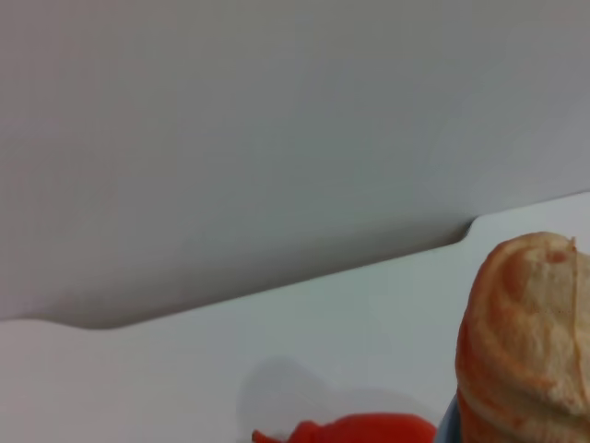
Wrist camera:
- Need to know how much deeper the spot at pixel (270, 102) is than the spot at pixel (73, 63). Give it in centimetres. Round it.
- roughly 6 cm
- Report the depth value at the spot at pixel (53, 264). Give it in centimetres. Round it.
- roughly 31 cm
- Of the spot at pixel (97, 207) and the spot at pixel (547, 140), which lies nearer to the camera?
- the spot at pixel (97, 207)
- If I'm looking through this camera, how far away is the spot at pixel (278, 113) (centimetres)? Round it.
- roughly 31 cm
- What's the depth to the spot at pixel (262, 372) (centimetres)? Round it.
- roughly 34 cm
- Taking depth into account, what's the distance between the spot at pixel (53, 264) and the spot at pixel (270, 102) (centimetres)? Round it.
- roughly 15 cm
